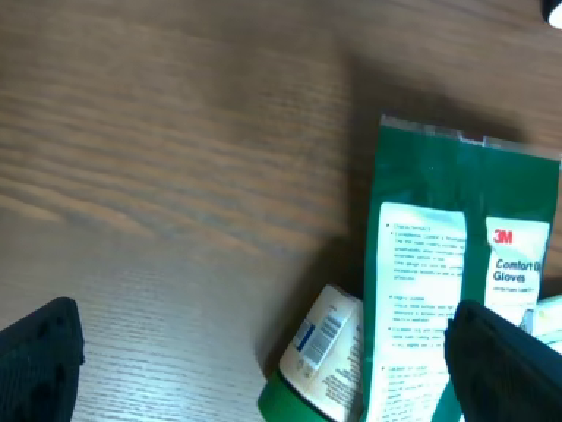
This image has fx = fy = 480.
Input: Imagine looking back at the camera from the far side of the scene. Would the teal packet @ [464, 192] be on your right or left compared to the barcode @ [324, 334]?
Output: left
Input: Which direction should a lid resting on the teal packet @ [464, 192] be shifted in the image to cover the barcode instead, right or left?
Output: left
